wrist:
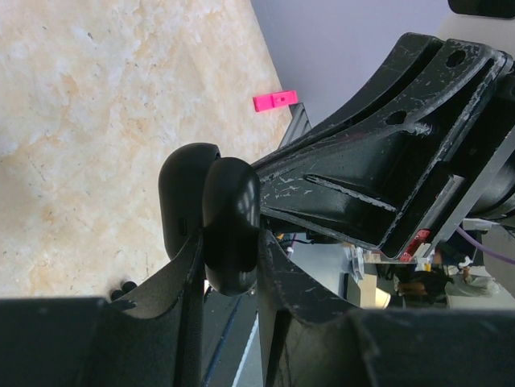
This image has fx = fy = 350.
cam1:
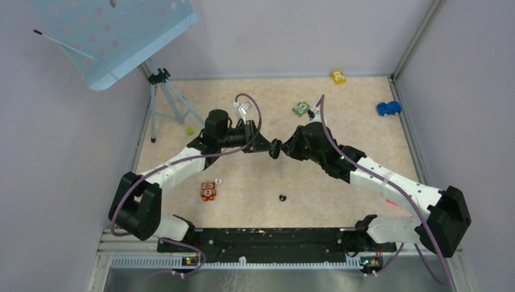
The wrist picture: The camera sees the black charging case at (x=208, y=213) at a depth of 5.1 inches.
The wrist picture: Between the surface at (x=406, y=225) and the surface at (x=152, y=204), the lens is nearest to the surface at (x=406, y=225).
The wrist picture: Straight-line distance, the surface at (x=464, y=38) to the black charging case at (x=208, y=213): 6.1 inches.
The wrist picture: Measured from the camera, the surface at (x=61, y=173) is 10.9 inches away.
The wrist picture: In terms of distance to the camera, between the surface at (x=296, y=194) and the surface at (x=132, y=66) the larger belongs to the surface at (x=132, y=66).
